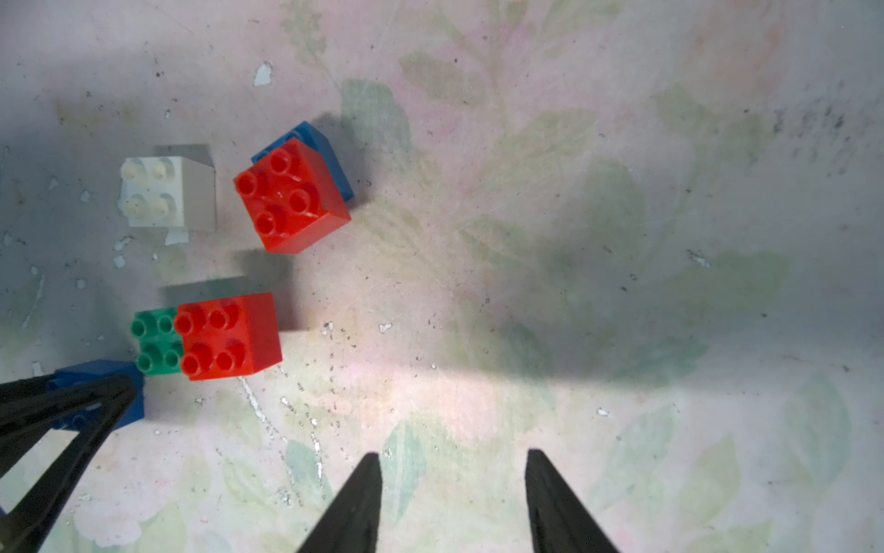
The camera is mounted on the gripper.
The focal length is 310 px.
How much does the wrist need to advance for the fingertips to be even with the white brick @ 167,189 (centimeters)? Leave out the unit.
9.4

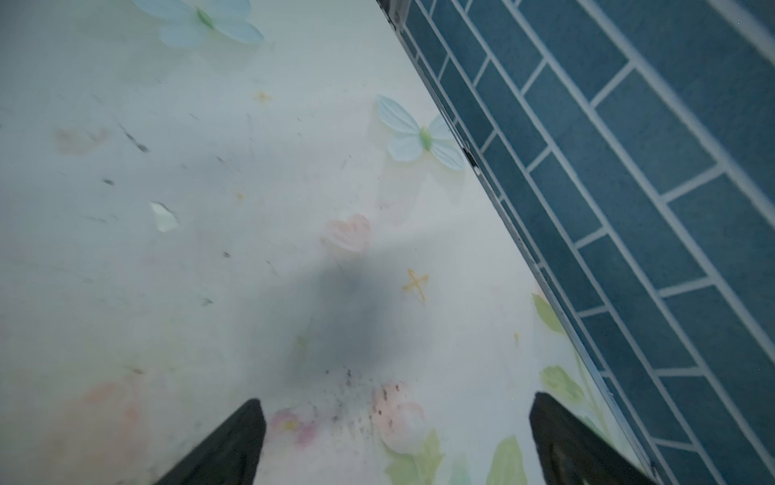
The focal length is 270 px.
How much does the wrist need to advance for the fingertips to be even with the blue brick @ 658,140 (centimeters)? Leave out the unit.
16.0

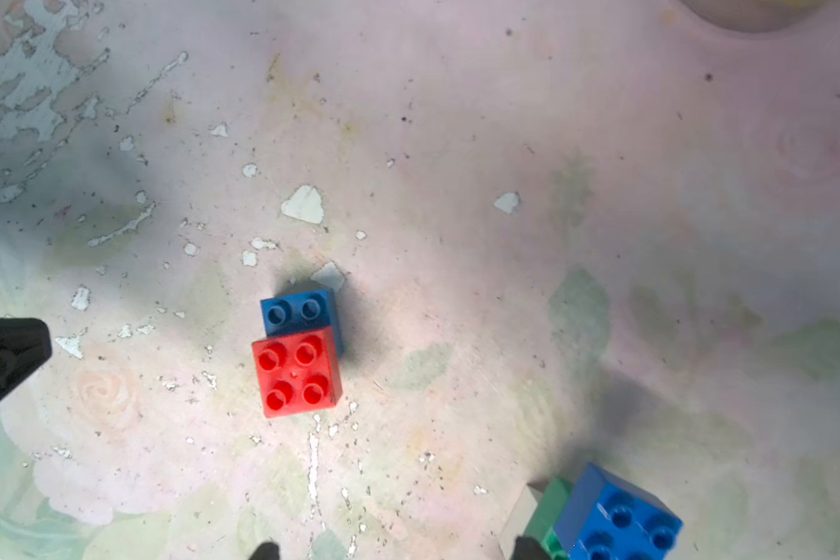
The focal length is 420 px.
How much does the wrist need to advance for the fingertips to be even with the blue lego brick @ 615,526 (centimeters)? Leave out the unit.
4.3

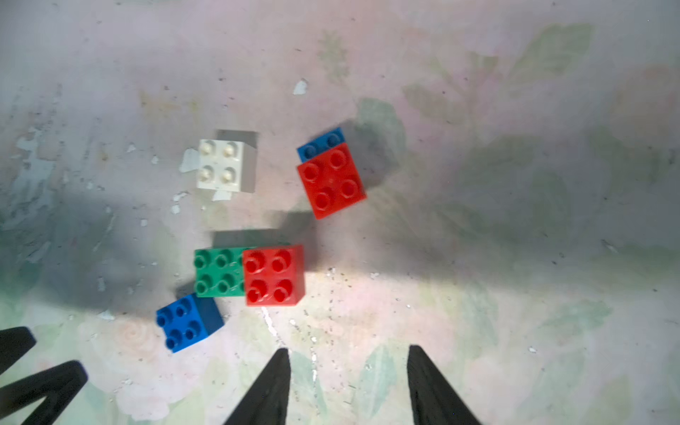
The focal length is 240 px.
How much does the wrist need to advance for the fingertips to be even with the red lego brick @ 329,174 (centimeters)? Leave out the unit.
6.8

